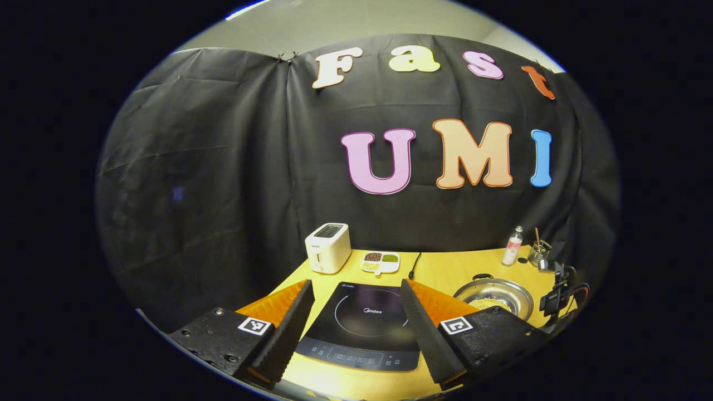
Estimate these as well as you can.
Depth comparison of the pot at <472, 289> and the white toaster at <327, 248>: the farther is the white toaster.
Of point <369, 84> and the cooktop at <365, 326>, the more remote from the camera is point <369, 84>.
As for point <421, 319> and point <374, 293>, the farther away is point <374, 293>.
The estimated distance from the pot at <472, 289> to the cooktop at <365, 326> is 0.310 m.
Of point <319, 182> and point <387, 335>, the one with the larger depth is point <319, 182>.
